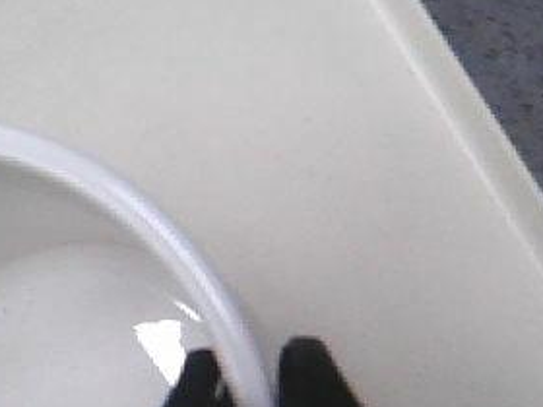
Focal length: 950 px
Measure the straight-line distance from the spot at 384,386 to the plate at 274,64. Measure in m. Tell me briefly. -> From the spot at 384,386 to the plate at 274,64 it is 0.104 m.
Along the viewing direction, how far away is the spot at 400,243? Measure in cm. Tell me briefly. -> The depth of the spot at 400,243 is 29.1 cm.
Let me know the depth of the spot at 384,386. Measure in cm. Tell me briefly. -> In this image, the depth of the spot at 384,386 is roughly 28.0 cm.
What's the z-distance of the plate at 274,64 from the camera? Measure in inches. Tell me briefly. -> The plate at 274,64 appears at a camera distance of 11.8 in.
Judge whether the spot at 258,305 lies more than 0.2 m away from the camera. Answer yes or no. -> Yes
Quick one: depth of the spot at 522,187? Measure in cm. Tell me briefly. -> Looking through the camera, the spot at 522,187 is about 29.9 cm away.
